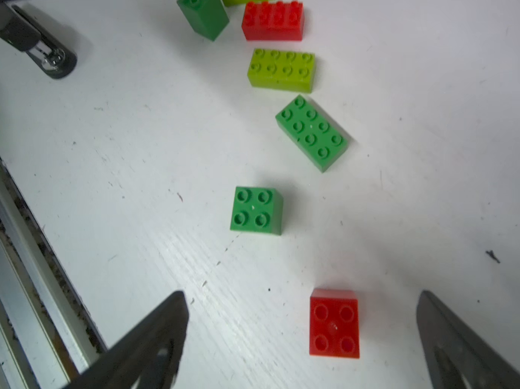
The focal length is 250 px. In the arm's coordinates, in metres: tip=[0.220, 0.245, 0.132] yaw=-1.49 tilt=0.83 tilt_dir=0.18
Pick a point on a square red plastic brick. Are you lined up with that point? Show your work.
Square red plastic brick: pixel (333, 305)
Where the gripper would land if it went straight down: (313, 284)
Gap right in the image ≈ 0.015 m
Gap up in the image ≈ -0.008 m
Image right, in the arm's axes = (cos(yaw), sin(yaw)) = (cos(-1.49), sin(-1.49)) = (0.081, -0.997)
Image up, in the arm's axes = (-sin(yaw), cos(yaw)) = (0.997, 0.081)
Move = gap right · image right + gap up · image up = 0.015 · (0.081, -0.997) + (-0.008) · (0.997, 0.081) = (-0.007, -0.016) m
New position = tip + move = (0.220, 0.245) + (-0.007, -0.016) = (0.213, 0.229) m
Distance to move = √((-0.007)² + (-0.016)²) = 0.017 m
Lined up (within 0.02 m)? 0.017 < 0.02, so yes
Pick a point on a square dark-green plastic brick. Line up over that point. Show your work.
Square dark-green plastic brick: pixel (258, 203)
Where the gripper would land if it went straight down: (313, 284)
Gap right in the image ≈ -0.039 m
Gap up in the image ≈ 0.054 m
Image right, in the arm's axes = (cos(yaw), sin(yaw)) = (cos(-1.49), sin(-1.49)) = (0.081, -0.997)
Image up, in the arm's axes = (-sin(yaw), cos(yaw)) = (0.997, 0.081)
Move = gap right · image right + gap up · image up = -0.039 · (0.081, -0.997) + 0.054 · (0.997, 0.081) = (0.051, 0.043) m
New position = tip + move = (0.220, 0.245) + (0.051, 0.043) = (0.271, 0.288) m
Distance to move = √(0.051² + 0.043²) = 0.067 m
Already lined up (within 0.02 m)? 0.067 ≥ 0.02, so no
